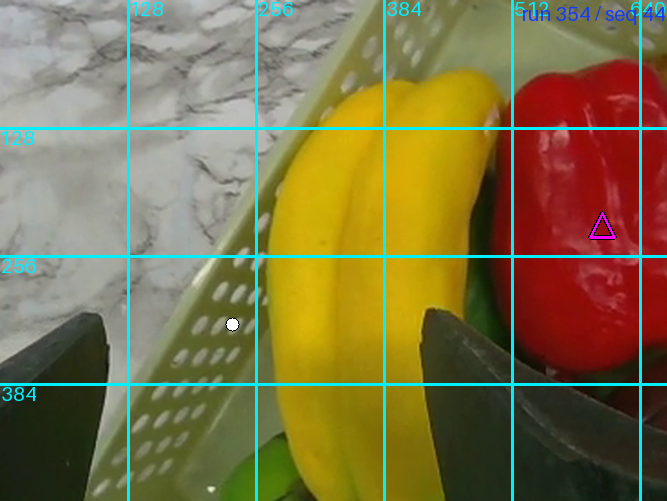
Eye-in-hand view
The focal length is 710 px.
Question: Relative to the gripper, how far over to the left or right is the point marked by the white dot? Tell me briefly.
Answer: 0.017 meters left, approximately.

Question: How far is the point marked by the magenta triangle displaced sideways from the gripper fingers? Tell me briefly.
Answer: About 0.093 meters right, I think.

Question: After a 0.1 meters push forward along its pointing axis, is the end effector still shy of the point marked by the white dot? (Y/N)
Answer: N.

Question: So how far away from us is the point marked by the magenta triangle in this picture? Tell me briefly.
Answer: The camera is 0.195 meters from the point marked by the magenta triangle.

